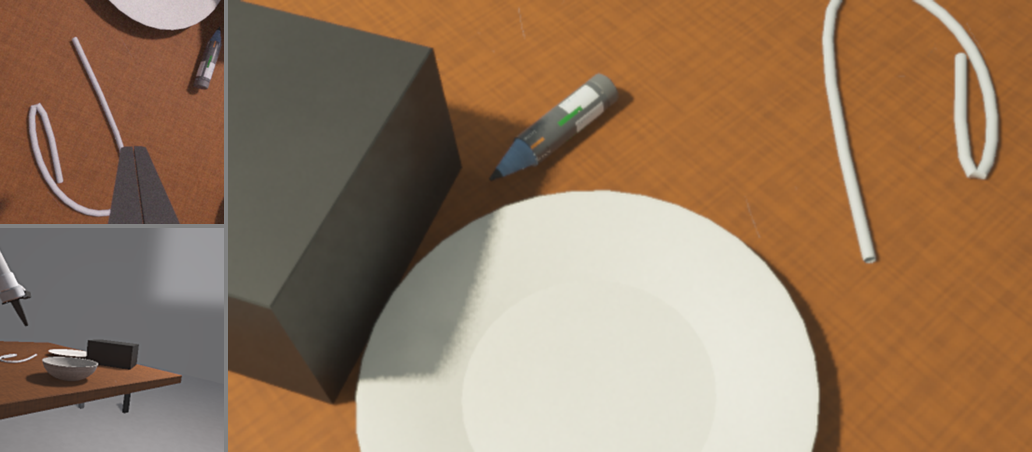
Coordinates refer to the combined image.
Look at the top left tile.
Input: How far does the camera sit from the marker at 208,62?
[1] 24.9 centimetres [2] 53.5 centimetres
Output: [1]
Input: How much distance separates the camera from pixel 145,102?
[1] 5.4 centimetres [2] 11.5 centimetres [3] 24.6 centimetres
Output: [3]
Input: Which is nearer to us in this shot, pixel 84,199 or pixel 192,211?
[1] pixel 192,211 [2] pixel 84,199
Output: [2]
